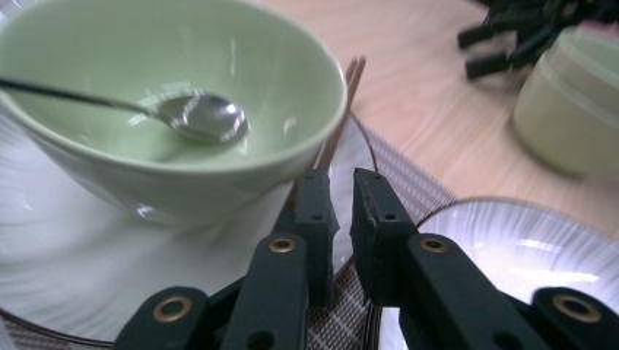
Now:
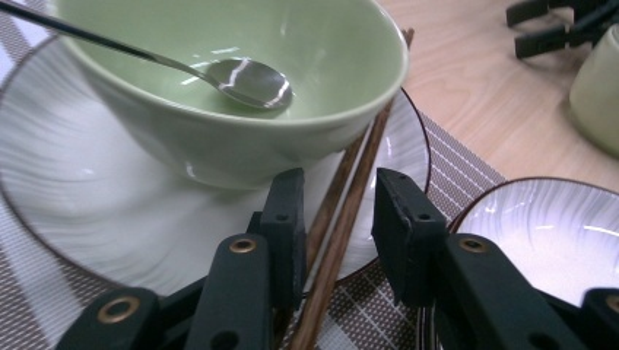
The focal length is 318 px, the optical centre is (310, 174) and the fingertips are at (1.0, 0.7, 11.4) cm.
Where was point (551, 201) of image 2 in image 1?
[490, 220]
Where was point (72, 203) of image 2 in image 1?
[8, 249]
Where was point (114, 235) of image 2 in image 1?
[58, 280]
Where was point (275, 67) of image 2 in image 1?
[228, 98]
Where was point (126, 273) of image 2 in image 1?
[67, 319]
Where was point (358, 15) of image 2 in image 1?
[304, 51]
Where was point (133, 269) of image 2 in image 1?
[76, 314]
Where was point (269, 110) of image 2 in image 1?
[225, 143]
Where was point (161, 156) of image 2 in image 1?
[110, 201]
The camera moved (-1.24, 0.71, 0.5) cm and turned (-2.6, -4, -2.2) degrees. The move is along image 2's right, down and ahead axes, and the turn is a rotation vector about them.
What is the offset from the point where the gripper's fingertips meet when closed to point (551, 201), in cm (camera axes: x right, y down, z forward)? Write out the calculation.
In image 1: (490, 220)
Lens distortion: small
Corrected for the turn = (490, 220) rotated by (2.6, 4, 2.2) degrees = (518, 215)
Shift in x = 518 − 551 = -33 px
Pixels from centre = 518 − 310 = 208 px
Depth = (focal length × move right − pixels from centre × move ahead) ÷ shift = (318 × (-1.24) − 208 × 0.5) ÷ (-33) = (-394.32 − 104) ÷ (-33) = -498.32 ÷ (-33) = 15.1 cm
Right of the camera ≈ 11.6 cm
Down from the camera ≈ 1.3 cm
From the fingertips = (right, down, depth) − fingertips = (11.6, 1.3, 15.1) − (1.0, 0.7, 11.4) = (10.6, 0.6, 3.7) cm
Between the fingers? no
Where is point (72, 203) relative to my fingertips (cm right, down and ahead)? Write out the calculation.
In image 1: (8, 249)
Lens distortion: small
Corrected for the turn = (8, 249) rotated by (2.6, 4, 2.2) degrees = (48, 220)
Shift in x = 48 − 72 = -24 px
Pixels from centre = 48 − 310 = -262 px
Depth = (focal length × move right − pixels from centre × move ahead) ÷ shift = (318 × (-1.24) − (-262) × 0.5) ÷ (-24) = (-394.32 − (-131)) ÷ (-24) = -263.32 ÷ (-24) = 11.0 cm
Right of the camera = (x − centre x) × depth ÷ focal length = (72 − 310) × 11.0 ÷ 318 = -8.2 cm
Down from the camera = (y − centre y) × depth ÷ focal length = (203 − 174) × 11.0 ÷ 318 = 1.0 cm
From the fingertips = (right, down, depth) − fingertips = (-8.2, 1.0, 11.0) − (1.0, 0.7, 11.4) = (-9.2, 0.3, -0.4) cm
Between the fingers? no
